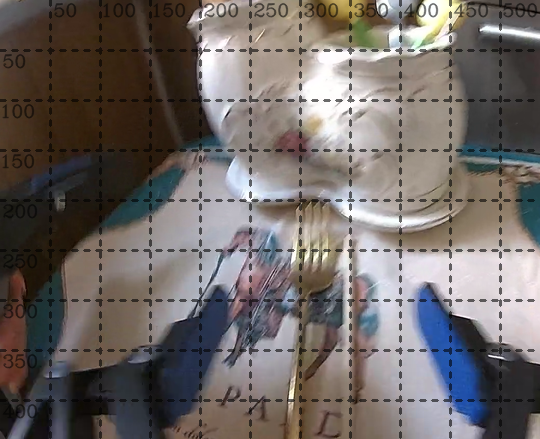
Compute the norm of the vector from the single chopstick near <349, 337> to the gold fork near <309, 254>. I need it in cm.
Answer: 6.6
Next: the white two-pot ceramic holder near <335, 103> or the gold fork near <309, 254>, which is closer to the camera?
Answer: white two-pot ceramic holder
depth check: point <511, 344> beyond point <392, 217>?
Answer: no
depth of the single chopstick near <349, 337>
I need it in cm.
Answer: 14.8
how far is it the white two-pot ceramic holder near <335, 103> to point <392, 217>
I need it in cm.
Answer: 7.4
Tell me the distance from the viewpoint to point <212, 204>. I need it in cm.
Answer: 26.9
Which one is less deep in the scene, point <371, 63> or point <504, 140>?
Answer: point <371, 63>
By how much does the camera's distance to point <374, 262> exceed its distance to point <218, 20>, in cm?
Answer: 2.8
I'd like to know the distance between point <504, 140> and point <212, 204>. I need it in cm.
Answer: 40.0
